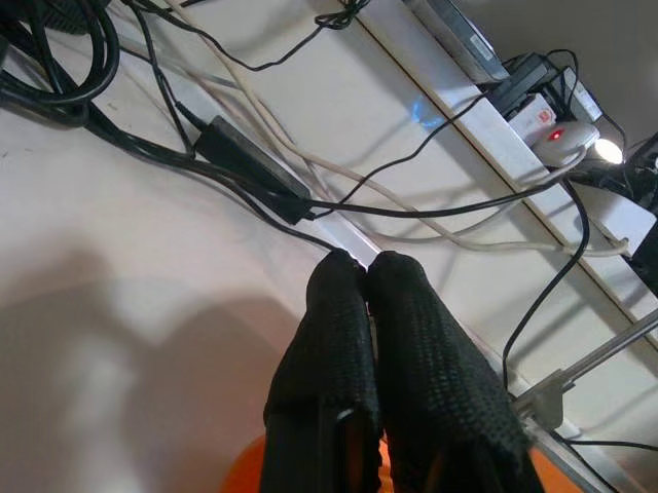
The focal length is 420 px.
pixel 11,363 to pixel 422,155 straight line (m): 0.434
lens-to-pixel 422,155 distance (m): 0.487
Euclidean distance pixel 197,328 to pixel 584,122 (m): 0.513
